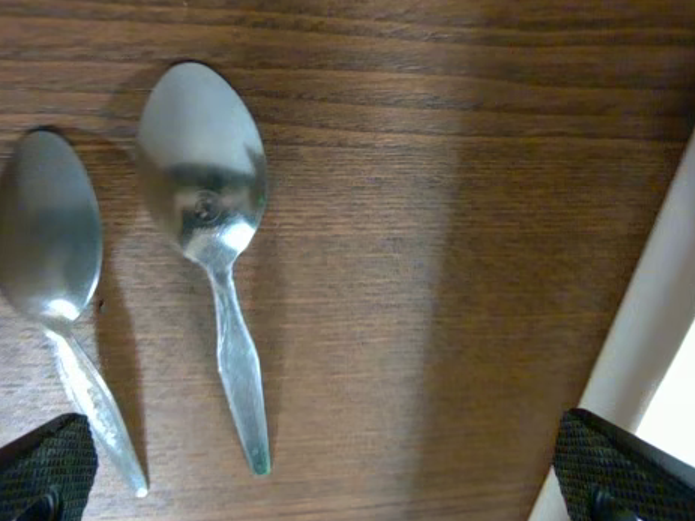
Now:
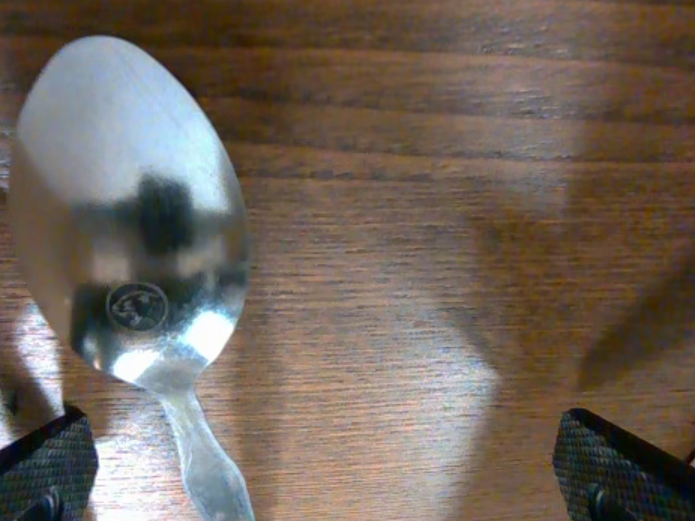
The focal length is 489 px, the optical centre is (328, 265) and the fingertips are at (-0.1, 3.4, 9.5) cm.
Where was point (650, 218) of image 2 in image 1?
[515, 175]
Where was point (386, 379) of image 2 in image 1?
[356, 295]
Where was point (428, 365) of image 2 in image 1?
[384, 284]
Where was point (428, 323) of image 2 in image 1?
[381, 249]
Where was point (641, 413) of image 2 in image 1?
[545, 332]
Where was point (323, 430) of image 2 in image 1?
[314, 340]
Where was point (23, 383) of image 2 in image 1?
[110, 291]
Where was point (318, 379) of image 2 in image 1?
[310, 293]
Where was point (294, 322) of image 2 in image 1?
[293, 246]
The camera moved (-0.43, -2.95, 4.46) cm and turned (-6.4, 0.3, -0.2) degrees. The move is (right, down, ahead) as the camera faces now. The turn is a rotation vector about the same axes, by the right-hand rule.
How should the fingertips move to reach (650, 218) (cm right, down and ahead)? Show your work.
In image 1: (515, 175)
Lens distortion: small
With the camera's turn undone = (515, 175) rotated by (6.4, -0.3, 0.2) degrees = (518, 118)
Disparity in x = 518 - 650 = -132 px
Pixels from centre = 518 - 328 = 190 px
Depth = (focal length * move right - pixels from centre * move ahead) / disparity = (489 * (-0.43) - 190 * 4.46) / (-132) = (-210.27 - 847.4) / (-132) = -1057.67 / (-132) = 8.0 cm
Right of the camera = (x - centre x) * depth / focal length = (650 - 328) * 8.0 / 489 = 5.3 cm
Down from the camera = (y - centre y) * depth / focal length = (218 - 265) * 8.0 / 489 = -0.8 cm
From the fingertips = (right, down, depth) - fingertips = (5.3, -0.8, 8.0) - (-0.1, 3.4, 9.5) = (5.4, -4.2, -1.5) cm
Between the fingers? no
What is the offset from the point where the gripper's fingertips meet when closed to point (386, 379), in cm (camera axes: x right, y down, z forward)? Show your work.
In image 1: (356, 295)
Lens distortion: small
With the camera's turn undone = (356, 295) rotated by (6.4, -0.3, 0.2) degrees = (353, 240)
Disparity in y = 240 - 379 = -139 px
Pixels from centre = 240 - 265 = -25 px
Depth = (focal length * move down - pixels from centre * move ahead) / disparity = (489 * (-2.95) - (-25) * 4.46) / (-139) = (-1442.55 - (-111.5)) / (-139) = -1331.05 / (-139) = 9.6 cm
Right of the camera = (x - centre x) * depth / focal length = (386 - 328) * 9.6 / 489 = 1.1 cm
Down from the camera = (y - centre y) * depth / focal length = (379 - 265) * 9.6 / 489 = 2.2 cm
From the fingertips = (right, down, depth) - fingertips = (1.1, 2.2, 9.6) - (-0.1, 3.4, 9.5) = (1.2, -1.2, 0.1) cm
Between the fingers? maybe
